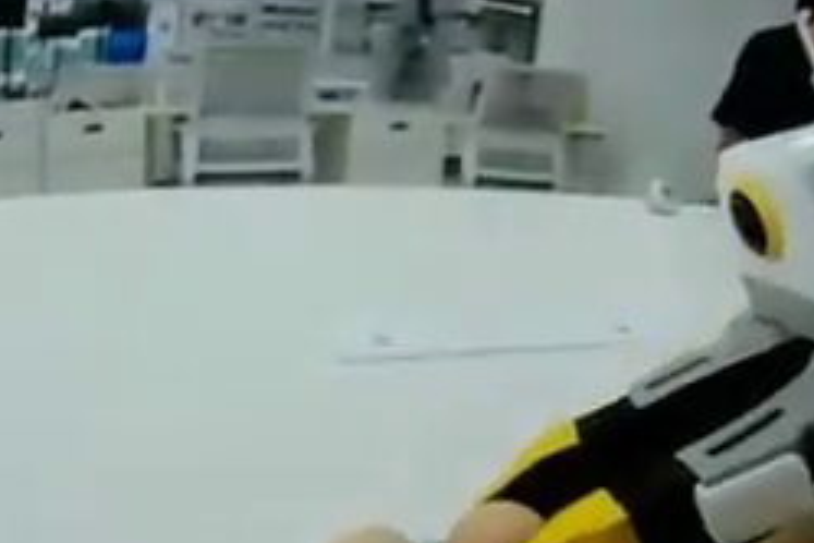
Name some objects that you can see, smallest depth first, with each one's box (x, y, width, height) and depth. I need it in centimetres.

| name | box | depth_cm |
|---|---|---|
| white cabinet | [46, 105, 101, 88] | 204.2 |
| white office chair | [180, 46, 134, 140] | 225.1 |
| white cabinet | [343, 105, 105, 81] | 256.8 |
| white office chair | [461, 65, 127, 125] | 274.5 |

